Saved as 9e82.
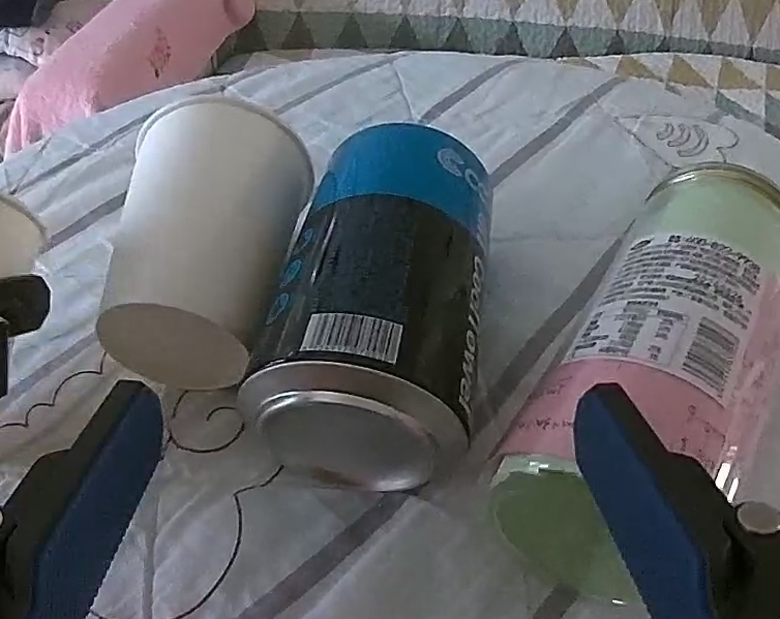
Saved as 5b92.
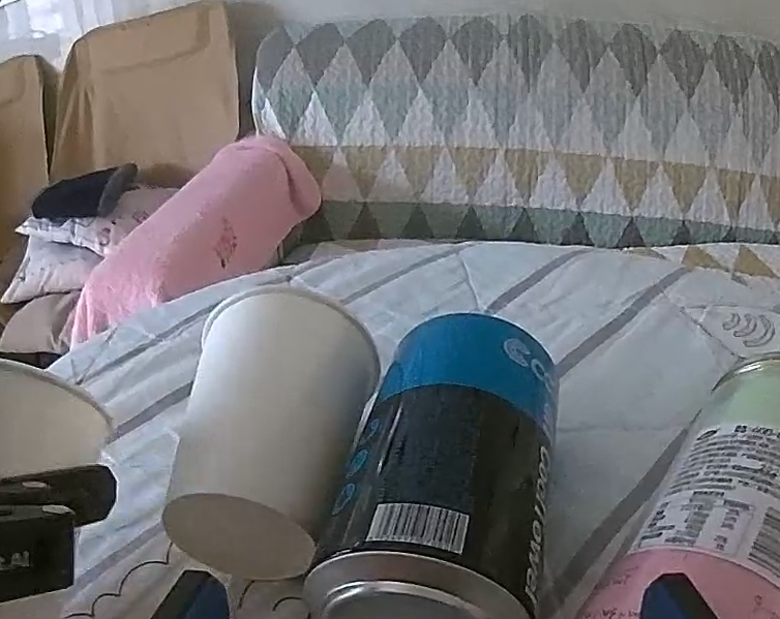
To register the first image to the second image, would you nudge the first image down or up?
down
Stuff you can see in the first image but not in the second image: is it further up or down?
down
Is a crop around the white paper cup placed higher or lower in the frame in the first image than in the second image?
higher
